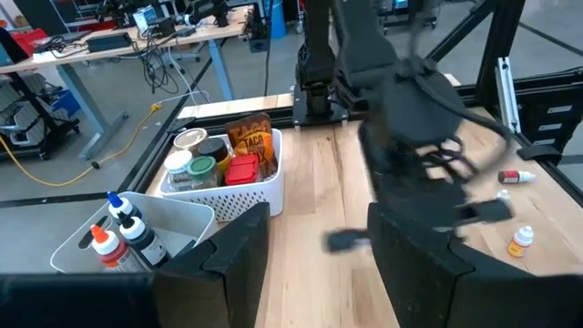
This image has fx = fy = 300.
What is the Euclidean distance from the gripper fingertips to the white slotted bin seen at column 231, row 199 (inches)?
That's about 14.3 in.
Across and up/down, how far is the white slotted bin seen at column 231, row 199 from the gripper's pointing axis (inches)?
Move 4.2 in to the left and 5.8 in down.
